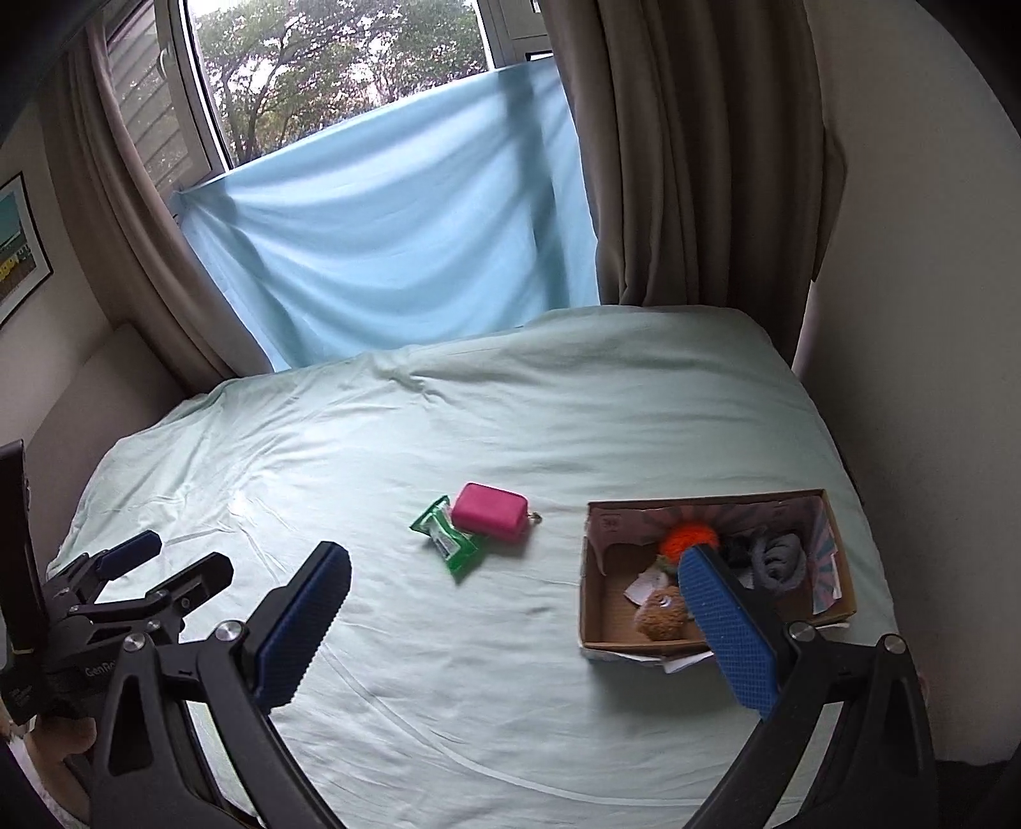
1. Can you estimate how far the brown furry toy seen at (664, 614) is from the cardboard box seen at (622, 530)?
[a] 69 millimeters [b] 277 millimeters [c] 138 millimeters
[c] 138 millimeters
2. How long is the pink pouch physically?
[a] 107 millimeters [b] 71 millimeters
[a] 107 millimeters
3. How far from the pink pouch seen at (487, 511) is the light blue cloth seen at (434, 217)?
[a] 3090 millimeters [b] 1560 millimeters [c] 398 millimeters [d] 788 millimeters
[d] 788 millimeters
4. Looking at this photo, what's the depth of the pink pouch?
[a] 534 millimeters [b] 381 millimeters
[a] 534 millimeters
